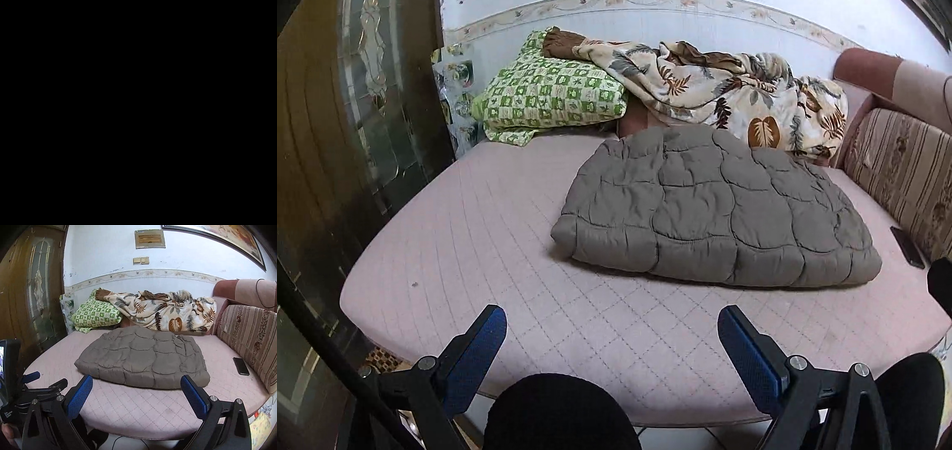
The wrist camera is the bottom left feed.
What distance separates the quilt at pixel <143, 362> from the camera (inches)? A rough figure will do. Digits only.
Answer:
14
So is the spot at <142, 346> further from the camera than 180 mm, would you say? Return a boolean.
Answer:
true
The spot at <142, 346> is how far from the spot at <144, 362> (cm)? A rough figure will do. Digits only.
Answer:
8
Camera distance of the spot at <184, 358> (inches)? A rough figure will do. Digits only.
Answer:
15
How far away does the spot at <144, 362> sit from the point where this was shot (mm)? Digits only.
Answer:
355
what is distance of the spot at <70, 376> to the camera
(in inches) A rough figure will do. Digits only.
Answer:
16
